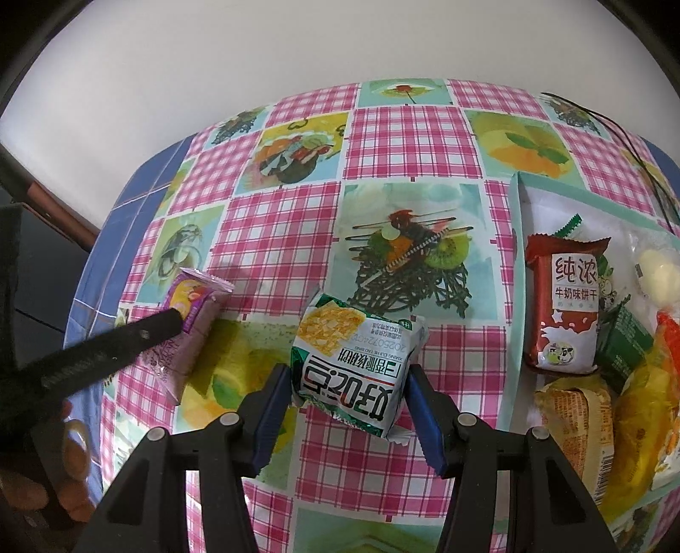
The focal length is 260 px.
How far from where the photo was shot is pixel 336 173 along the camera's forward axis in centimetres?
21.9

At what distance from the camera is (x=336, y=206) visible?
0.678 feet

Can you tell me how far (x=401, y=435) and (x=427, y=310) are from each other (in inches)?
3.09

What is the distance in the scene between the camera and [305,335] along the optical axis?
12.2 cm

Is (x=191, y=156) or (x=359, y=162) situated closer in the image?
(x=359, y=162)

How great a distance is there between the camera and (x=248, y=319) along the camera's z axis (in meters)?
0.19

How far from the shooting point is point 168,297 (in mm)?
177

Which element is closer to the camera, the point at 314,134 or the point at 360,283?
the point at 360,283

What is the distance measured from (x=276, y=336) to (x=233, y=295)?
5.7 centimetres

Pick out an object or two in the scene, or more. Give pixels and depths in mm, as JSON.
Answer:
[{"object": "shallow pale tray", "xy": [516, 263], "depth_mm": 139}, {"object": "red biscuit packet", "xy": [561, 306], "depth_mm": 103}]

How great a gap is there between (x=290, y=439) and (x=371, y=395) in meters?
0.09

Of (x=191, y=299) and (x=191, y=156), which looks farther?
(x=191, y=156)

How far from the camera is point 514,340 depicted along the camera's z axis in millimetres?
125

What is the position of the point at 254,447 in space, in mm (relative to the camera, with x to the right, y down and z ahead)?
(-26, 42, 63)

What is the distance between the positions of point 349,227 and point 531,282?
0.14 meters

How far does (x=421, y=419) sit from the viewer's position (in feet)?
0.28

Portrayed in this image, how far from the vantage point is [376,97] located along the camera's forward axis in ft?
0.82

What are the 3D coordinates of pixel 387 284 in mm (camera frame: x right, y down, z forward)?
(28, -10, 173)
